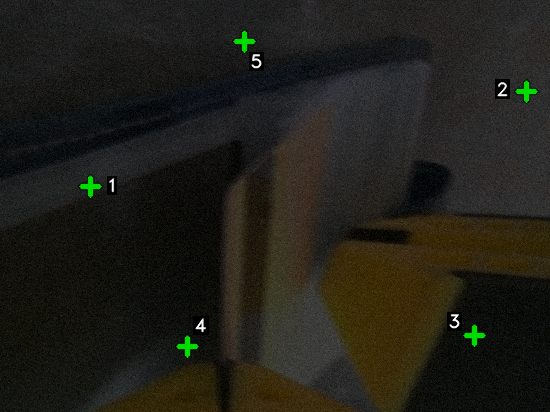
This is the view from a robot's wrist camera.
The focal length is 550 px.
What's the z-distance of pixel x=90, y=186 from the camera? 0.09 metres
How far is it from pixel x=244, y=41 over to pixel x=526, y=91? 0.23 metres
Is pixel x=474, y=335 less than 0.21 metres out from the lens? Yes
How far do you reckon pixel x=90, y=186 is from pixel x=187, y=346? 0.05 metres
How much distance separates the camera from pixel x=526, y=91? 0.29 metres
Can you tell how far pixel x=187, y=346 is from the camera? 0.12 metres
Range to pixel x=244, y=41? 0.11 metres
